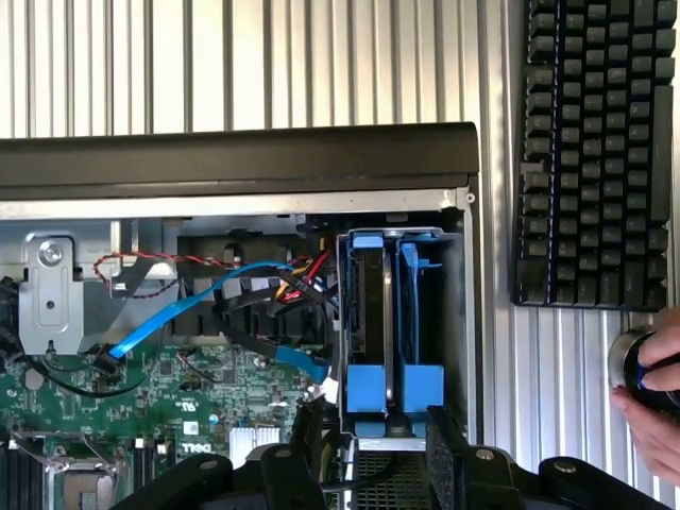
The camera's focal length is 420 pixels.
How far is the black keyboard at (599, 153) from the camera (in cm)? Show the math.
Physical size ≈ 12.0 cm
Edges: (523, 150), (670, 156)
Size in pixels = √((670 − 523)² + (156 − 150)²) = 147 px
Depth = focal length × physical size / size in pixels = 420 × 12.0 / 147 = 34.3 cm
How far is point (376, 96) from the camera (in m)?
0.40
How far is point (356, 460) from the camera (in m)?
0.31
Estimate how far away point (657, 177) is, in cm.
34.7
